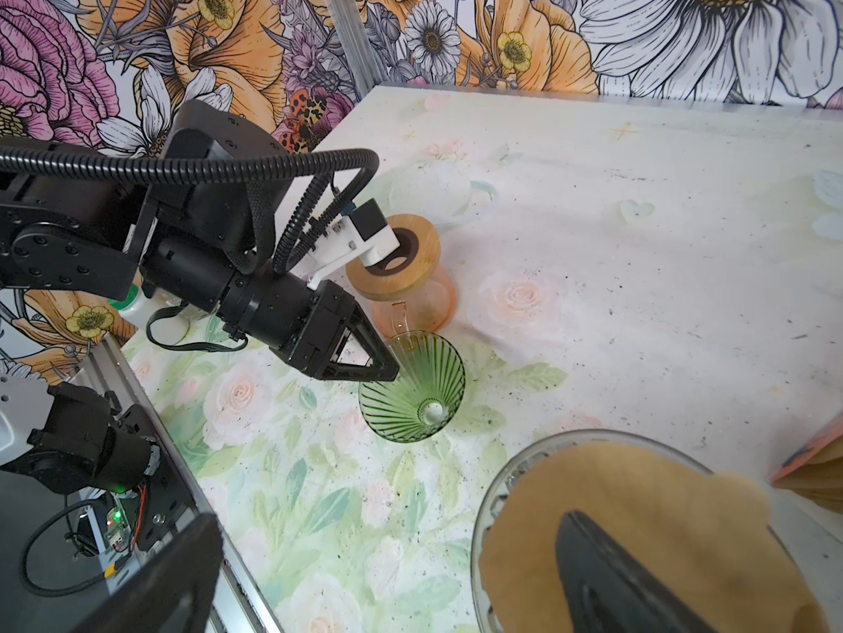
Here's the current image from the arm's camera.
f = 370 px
### Does the end effector need a leftward or rightward shift to align with the brown paper coffee filter seen at (689,520)?
From what I can see, right.

